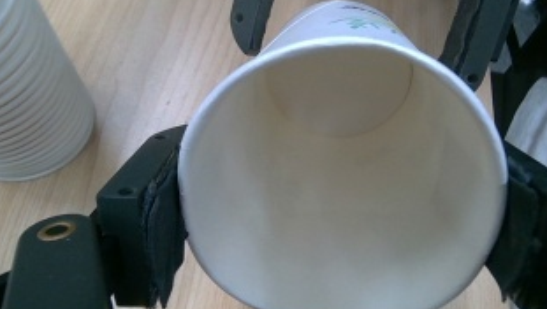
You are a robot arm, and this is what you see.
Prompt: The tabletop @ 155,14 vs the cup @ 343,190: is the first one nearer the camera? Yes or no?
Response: No

